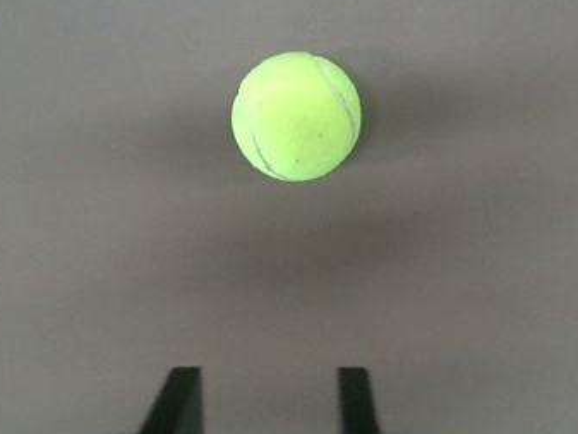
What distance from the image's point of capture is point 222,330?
1.364 ft

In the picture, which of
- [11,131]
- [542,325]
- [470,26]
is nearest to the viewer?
[470,26]

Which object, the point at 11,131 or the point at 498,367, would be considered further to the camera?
the point at 498,367

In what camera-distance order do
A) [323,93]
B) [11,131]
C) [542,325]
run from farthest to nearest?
[542,325], [11,131], [323,93]

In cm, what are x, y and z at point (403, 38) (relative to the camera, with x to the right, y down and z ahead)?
(6.1, -9.5, 34.6)

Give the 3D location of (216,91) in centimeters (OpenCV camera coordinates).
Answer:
(-3.9, -6.9, 36.3)

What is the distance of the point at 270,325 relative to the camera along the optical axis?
0.41 metres

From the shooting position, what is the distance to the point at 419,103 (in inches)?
14.11

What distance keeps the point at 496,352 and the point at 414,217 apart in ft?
0.34

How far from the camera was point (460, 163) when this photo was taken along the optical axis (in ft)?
1.21

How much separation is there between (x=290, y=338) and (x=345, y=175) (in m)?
0.11

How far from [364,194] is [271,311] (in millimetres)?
92

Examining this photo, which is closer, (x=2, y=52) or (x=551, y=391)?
(x=2, y=52)

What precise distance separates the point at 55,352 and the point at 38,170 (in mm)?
119

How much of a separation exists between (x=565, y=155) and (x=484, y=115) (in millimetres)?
51

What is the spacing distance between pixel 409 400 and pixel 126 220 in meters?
0.21

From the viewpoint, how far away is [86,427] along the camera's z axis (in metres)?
0.45

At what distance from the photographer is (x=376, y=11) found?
34.2 centimetres

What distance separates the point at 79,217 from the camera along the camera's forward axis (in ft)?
1.29

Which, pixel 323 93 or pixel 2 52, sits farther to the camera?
pixel 2 52

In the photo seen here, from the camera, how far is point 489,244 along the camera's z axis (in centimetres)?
38.5

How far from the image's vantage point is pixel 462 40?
1.130 ft

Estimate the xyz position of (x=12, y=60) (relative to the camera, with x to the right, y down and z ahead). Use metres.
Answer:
(-0.152, -0.086, 0.362)
